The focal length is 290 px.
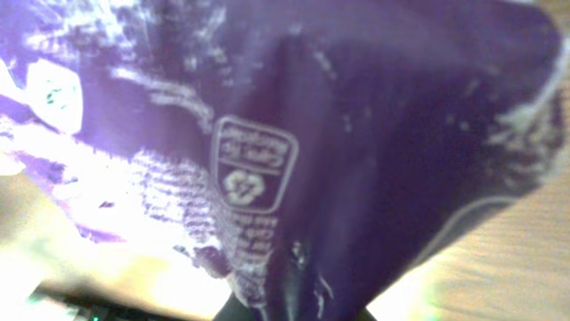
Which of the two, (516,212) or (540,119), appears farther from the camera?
(516,212)

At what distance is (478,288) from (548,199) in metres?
0.09

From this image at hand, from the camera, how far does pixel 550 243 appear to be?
138 mm

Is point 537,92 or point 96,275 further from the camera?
point 96,275

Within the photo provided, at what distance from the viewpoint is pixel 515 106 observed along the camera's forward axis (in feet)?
0.34

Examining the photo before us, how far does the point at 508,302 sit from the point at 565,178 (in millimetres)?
110

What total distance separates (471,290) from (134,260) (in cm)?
30.8

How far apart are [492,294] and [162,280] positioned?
312 millimetres

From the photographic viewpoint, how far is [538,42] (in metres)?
0.09

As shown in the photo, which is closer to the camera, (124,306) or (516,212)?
(516,212)

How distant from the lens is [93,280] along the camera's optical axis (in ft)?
1.39

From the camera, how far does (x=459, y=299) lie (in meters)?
0.19

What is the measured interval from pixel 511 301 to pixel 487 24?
0.18m

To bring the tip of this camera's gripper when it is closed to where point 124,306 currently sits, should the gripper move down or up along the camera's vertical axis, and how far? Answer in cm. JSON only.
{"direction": "down", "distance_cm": 21.1}

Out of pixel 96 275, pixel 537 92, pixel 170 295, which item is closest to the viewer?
pixel 537 92

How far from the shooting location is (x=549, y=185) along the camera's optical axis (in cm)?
11.8

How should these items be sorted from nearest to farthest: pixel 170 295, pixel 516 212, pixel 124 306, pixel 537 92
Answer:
1. pixel 537 92
2. pixel 516 212
3. pixel 170 295
4. pixel 124 306

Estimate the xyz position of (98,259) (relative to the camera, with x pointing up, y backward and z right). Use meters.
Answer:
(-0.120, -0.344, -0.221)

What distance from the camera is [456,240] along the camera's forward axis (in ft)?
0.50

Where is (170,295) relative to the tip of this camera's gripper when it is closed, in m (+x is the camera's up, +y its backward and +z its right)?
(-0.136, -0.265, -0.140)

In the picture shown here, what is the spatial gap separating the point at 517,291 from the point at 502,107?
13.2 cm

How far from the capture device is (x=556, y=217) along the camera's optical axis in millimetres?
126

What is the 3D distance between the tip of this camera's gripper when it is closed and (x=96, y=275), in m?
0.41

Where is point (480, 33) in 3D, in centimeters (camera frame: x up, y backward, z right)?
(4.0, -9.1, 6.3)

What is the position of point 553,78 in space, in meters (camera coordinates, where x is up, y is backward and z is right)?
(0.028, -0.097, 0.092)

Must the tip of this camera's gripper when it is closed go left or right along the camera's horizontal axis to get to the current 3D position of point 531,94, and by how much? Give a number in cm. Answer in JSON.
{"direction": "right", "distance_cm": 8.8}

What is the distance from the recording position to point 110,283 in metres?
0.40
